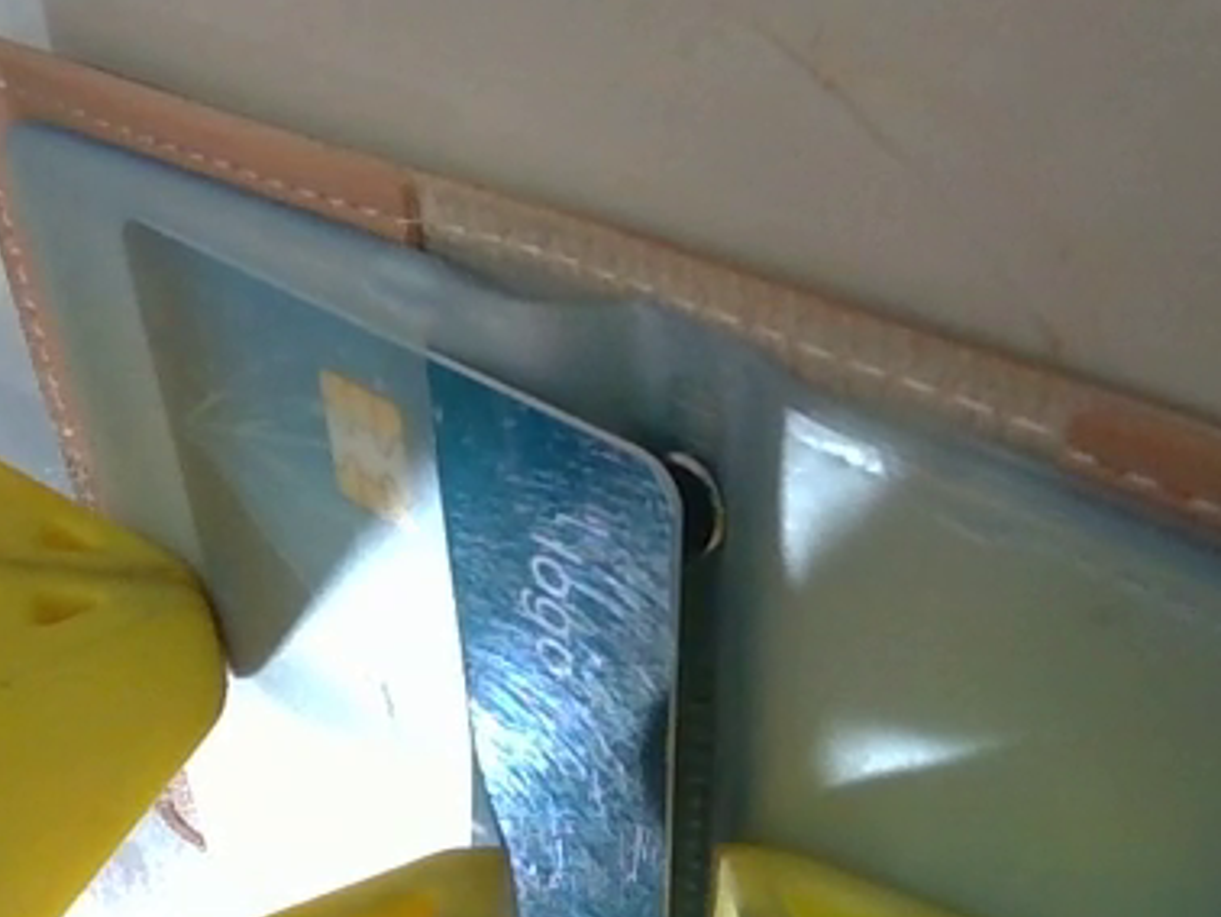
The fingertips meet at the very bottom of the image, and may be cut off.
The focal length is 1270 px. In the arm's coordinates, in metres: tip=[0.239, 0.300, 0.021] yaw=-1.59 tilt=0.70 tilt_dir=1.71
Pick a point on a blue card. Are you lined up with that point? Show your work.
Blue card: pixel (573, 653)
Going straight down, the gripper lands at: (623, 898)
Gap right in the picture ≈ -0.005 m
Gap up in the picture ≈ 0.021 m
Picture right, in the arm's axes = (cos(yaw), sin(yaw)) = (cos(-1.59), sin(-1.59)) = (-0.019, -1.000)
Picture up, in the arm's axes = (-sin(yaw), cos(yaw)) = (1.000, -0.019)
Move = gap right × picture right + gap up × picture up = -0.005 × (-0.019, -1.000) + 0.021 × (1.000, -0.019) = (0.021, 0.005) m
Target = tip + move = (0.239, 0.300) + (0.021, 0.005) = (0.260, 0.305) m
Length of the move = √(0.021² + 0.005²) = 0.022 m
Lined up (within 0.02 m)? 0.022 ≥ 0.02, so no
